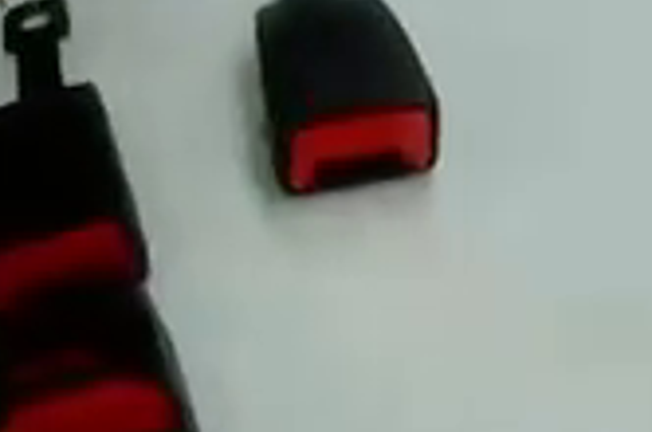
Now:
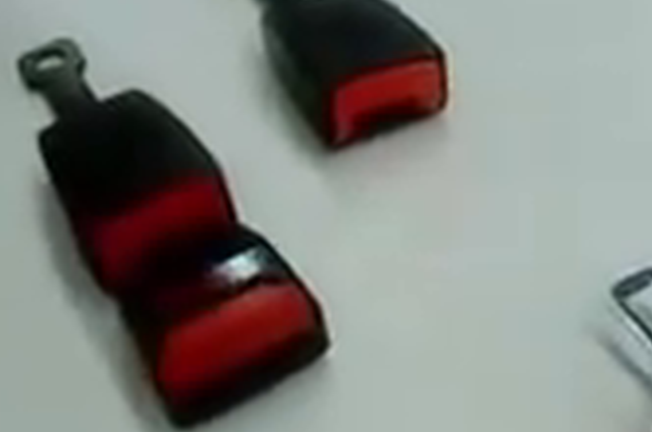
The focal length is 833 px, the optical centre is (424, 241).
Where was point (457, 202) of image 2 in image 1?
[415, 293]
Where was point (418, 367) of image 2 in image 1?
out of view
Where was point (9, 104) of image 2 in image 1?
out of view
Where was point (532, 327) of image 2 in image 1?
out of view
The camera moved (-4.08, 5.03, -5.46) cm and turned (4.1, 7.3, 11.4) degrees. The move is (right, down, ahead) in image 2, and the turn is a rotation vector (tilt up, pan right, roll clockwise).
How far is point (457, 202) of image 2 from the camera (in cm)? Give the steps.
In image 1: (415, 293)
Lens distortion: small
With the camera's turn undone = (415, 293) rotated by (-4.1, -7.3, -11.4) degrees = (325, 365)
Disparity in y = 365 - 202 = 163 px
Pixels from centre = 365 - 241 = 124 px
Depth = (focal length * move down - pixels from centre * move ahead) / disparity = (833 * 5.03 - 124 * (-5.46)) / 163 = (4189.99 - (-677.04)) / 163 = 4867.03 / 163 = 29.9 cm
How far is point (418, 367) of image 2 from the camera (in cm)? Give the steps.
In image 1: out of view, so can't triangulate
Depth: about 24.9 cm
